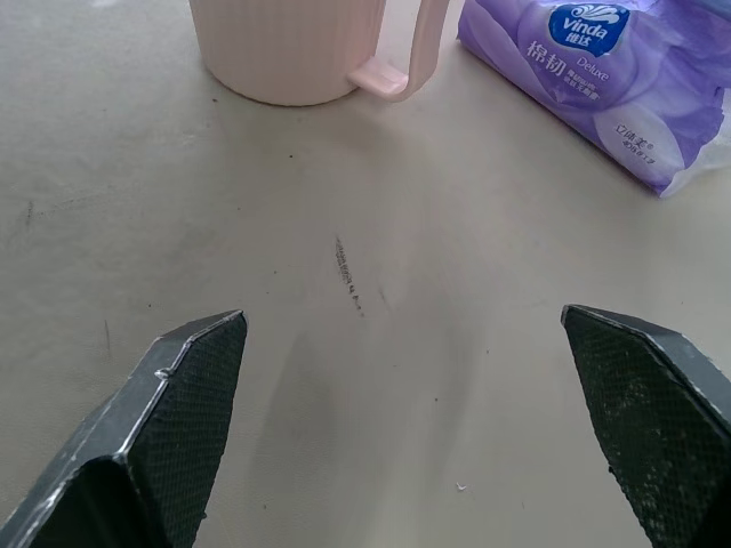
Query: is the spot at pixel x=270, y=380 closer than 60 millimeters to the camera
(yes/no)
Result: no
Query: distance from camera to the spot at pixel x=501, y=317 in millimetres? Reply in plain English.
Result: The depth is 146 millimeters.
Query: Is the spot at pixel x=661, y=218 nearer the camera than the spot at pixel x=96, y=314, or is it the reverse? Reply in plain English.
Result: The spot at pixel x=96, y=314 is closer.
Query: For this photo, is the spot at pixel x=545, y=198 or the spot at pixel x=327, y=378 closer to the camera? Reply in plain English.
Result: Closer: the spot at pixel x=327, y=378
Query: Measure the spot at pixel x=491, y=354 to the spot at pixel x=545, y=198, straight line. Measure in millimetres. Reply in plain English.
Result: I'd say 74 millimeters.
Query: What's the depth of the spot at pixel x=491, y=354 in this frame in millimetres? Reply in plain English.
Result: 139 millimeters, roughly.
